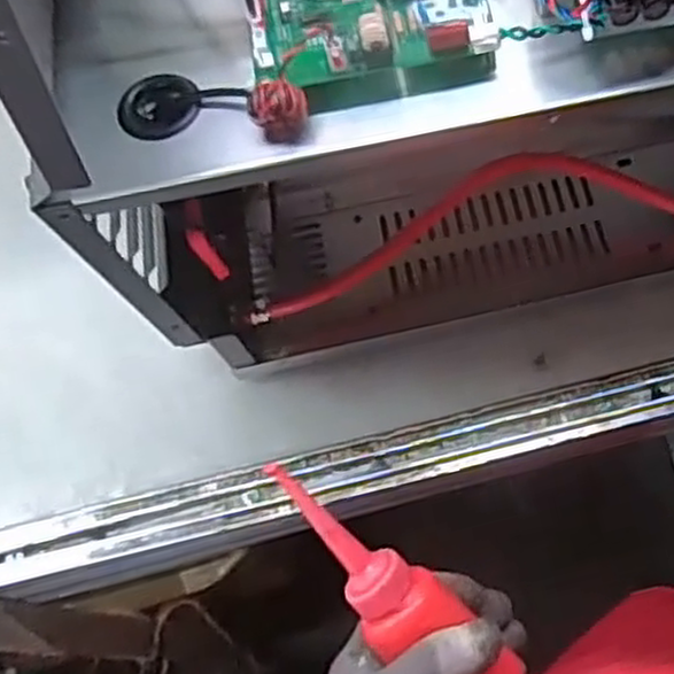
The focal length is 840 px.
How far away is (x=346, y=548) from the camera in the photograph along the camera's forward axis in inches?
16.28

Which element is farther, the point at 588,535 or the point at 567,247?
the point at 588,535

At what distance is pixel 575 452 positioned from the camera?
645 mm

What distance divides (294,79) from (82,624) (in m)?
0.671

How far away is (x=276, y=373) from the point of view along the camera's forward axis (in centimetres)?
71.1

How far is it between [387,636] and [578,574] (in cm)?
84.5

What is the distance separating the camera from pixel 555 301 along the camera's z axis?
0.728m

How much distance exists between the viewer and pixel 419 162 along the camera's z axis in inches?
29.22

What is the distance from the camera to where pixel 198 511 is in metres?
0.697

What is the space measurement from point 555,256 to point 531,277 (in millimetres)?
28

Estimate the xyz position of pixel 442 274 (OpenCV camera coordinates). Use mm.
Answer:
(94, -55, 718)

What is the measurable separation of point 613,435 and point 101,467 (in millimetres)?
398

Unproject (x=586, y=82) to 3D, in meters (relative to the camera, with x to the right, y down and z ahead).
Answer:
(0.146, -0.150, 0.460)

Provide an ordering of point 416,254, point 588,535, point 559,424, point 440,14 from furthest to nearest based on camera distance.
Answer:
point 588,535 → point 416,254 → point 559,424 → point 440,14

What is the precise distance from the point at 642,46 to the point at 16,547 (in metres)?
0.577

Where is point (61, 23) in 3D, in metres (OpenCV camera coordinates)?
(-0.150, -0.181, 0.509)

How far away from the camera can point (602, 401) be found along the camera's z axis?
2.145ft

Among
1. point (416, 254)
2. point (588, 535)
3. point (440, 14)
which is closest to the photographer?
point (440, 14)

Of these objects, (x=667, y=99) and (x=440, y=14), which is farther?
(x=667, y=99)

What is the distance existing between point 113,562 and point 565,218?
44.4cm

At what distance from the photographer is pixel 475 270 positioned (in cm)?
71.5

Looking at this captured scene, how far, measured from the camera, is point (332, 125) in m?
0.465
